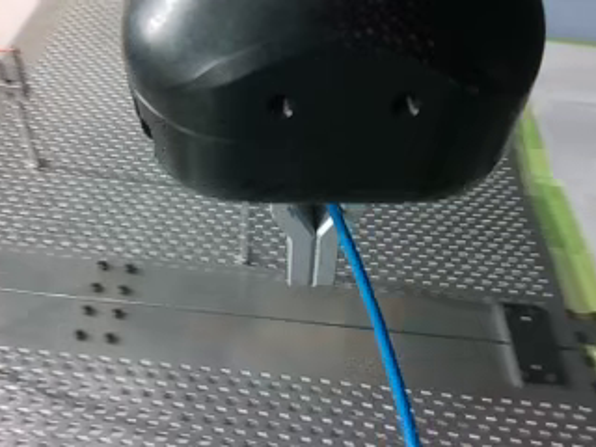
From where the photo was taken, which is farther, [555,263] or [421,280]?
[555,263]

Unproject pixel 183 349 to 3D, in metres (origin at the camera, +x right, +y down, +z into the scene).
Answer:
(-0.116, 0.128, 0.568)

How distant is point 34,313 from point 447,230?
19.55 inches

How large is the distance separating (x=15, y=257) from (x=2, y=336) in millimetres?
102

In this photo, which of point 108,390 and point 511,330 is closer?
point 108,390

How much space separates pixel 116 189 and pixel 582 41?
937 mm

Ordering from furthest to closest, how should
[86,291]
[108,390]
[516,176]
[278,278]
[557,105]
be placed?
[557,105] > [516,176] > [278,278] > [86,291] > [108,390]

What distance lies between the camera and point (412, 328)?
619mm

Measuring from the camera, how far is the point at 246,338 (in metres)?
0.59

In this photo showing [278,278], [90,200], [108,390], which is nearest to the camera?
[108,390]

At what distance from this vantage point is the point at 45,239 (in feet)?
2.11

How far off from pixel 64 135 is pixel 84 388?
1.272 feet

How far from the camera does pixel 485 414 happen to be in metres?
0.56

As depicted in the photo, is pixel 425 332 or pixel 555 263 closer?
pixel 425 332

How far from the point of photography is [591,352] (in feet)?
2.04

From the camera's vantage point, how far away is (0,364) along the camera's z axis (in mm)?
533

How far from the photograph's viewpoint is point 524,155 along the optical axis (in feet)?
2.81

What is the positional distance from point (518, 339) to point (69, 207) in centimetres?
53.8

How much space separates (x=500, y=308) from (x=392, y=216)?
0.563ft

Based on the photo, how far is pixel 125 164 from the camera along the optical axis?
74.5 centimetres

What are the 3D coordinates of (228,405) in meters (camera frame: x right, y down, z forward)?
(-0.067, 0.173, 0.534)

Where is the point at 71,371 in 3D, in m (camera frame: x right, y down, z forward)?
(-0.219, 0.143, 0.536)

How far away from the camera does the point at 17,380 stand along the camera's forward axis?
1.719ft
